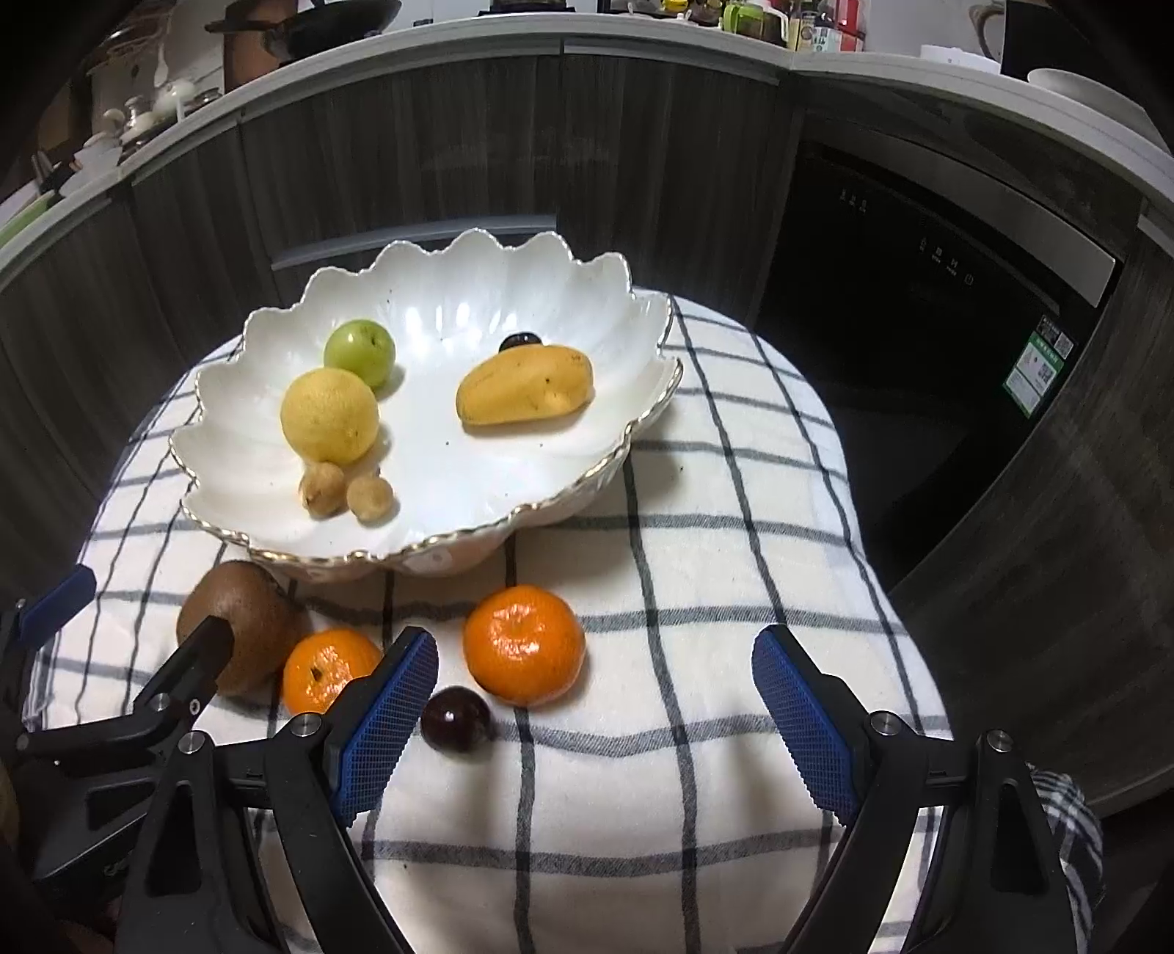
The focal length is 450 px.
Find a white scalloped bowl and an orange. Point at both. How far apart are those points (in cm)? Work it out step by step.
White scalloped bowl: at (467, 488), depth: about 22.4 cm
Orange: at (523, 637), depth: about 15.1 cm
Gap in the image plane: about 6.8 cm
Depth gap = 22.4 - 15.1 = 7.3 cm
Total distance = sqrt(gap in the image plane^2 + depth gap^2) = sqrt(6.8^2 + 7.3^2) = 10.0 cm
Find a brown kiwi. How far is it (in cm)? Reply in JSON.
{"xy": [234, 591], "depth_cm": 13.6}
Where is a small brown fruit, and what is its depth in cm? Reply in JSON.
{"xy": [368, 494], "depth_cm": 19.6}
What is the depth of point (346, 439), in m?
0.20
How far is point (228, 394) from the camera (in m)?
0.21
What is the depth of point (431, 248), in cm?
69.0
